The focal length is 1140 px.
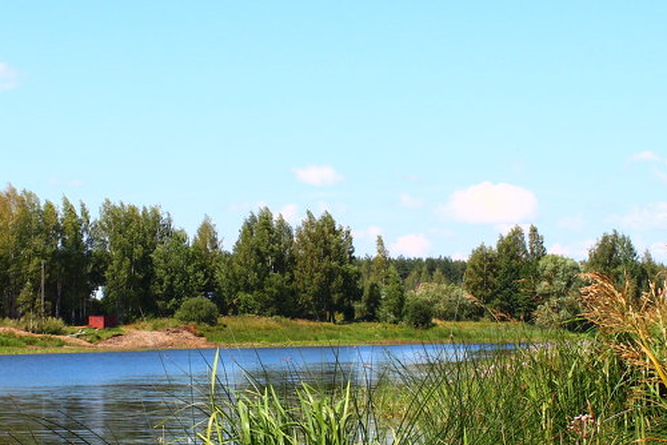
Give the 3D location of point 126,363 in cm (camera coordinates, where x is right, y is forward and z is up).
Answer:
(-988, 5383, -671)

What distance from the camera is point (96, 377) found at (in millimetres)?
41325

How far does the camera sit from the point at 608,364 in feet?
31.0

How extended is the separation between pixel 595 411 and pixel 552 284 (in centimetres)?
290

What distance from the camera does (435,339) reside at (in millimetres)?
10763

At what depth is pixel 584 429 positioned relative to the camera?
7.18 m

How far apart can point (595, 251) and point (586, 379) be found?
9.12 m

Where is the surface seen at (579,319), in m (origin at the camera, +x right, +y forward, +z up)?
(2.54, 11.93, -1.01)

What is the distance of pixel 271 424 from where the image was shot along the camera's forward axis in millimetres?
5871

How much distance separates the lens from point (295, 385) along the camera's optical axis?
23.3 feet

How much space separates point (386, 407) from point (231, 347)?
6.98 feet

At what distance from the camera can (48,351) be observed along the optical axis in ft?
232

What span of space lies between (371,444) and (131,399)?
24.0 m

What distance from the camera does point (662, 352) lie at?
7.50 m

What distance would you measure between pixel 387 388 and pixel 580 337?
1.79 meters

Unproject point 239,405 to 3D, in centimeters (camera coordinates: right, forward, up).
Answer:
(-51, 608, -98)

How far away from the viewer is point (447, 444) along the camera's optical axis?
6451 mm

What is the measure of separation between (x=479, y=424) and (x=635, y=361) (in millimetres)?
3534
